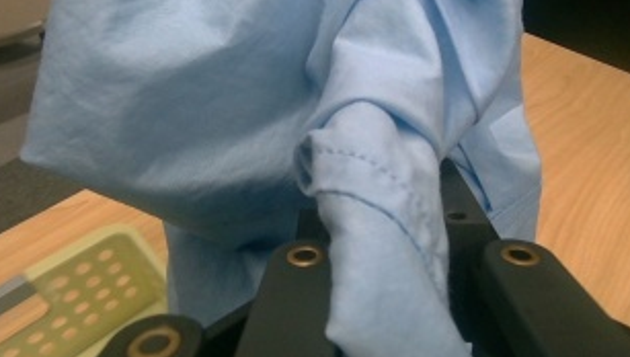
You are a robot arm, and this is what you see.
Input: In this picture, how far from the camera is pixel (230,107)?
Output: 4.6 in
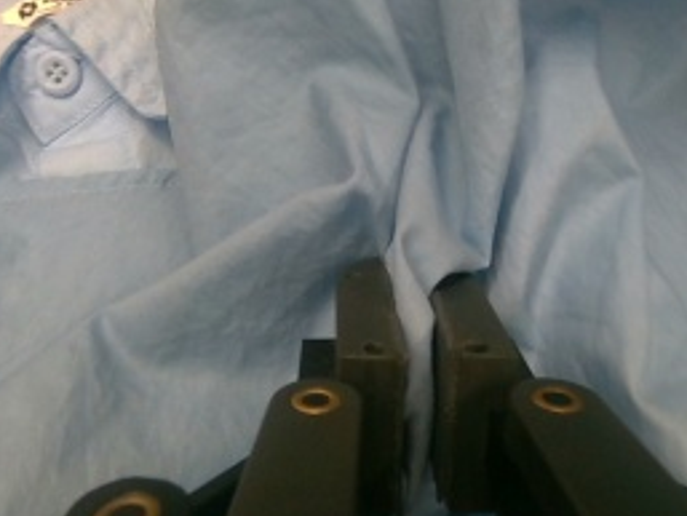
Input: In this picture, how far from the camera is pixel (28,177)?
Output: 6.0 in
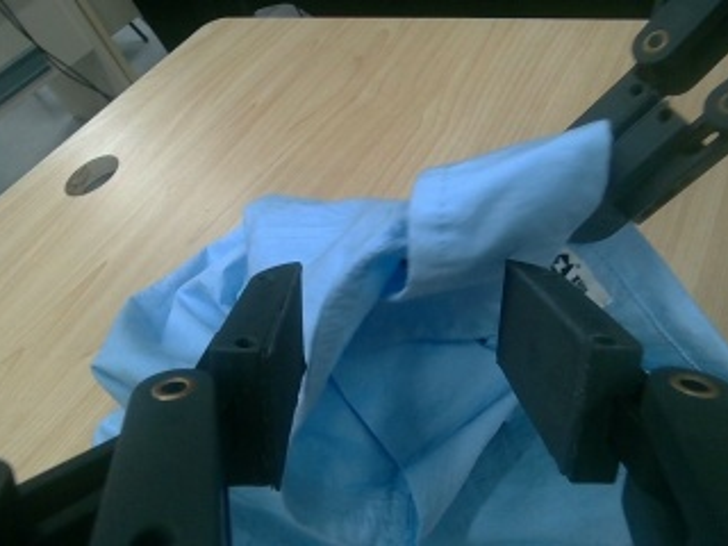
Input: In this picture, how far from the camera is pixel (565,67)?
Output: 12.9 in
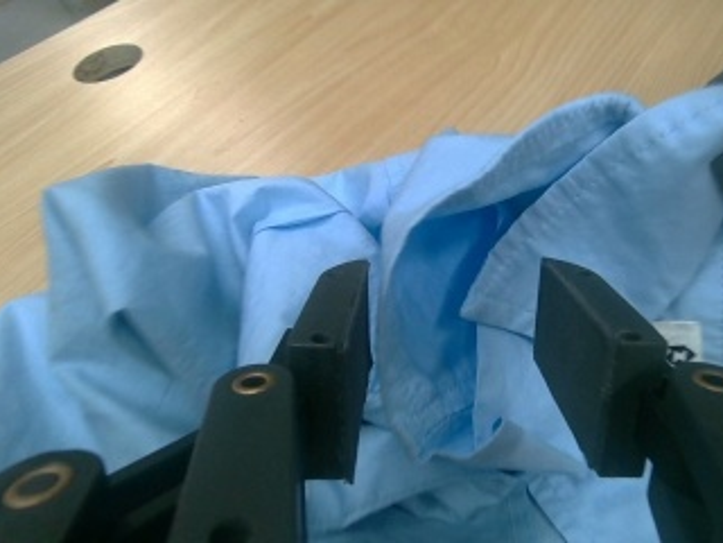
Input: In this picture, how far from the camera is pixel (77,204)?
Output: 6.1 in
